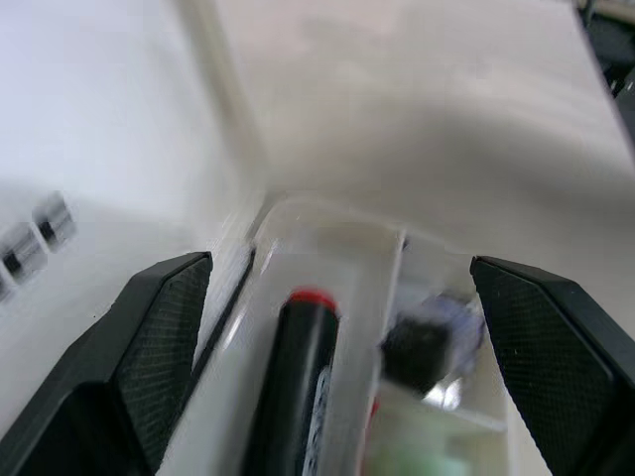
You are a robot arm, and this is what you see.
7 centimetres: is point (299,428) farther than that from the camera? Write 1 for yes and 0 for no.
1
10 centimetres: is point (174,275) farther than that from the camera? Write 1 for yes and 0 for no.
0
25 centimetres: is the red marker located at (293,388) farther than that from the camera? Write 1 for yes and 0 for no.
0
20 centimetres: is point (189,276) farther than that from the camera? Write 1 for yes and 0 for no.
0
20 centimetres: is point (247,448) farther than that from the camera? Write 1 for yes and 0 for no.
0
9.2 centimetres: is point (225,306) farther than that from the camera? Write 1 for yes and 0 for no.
1
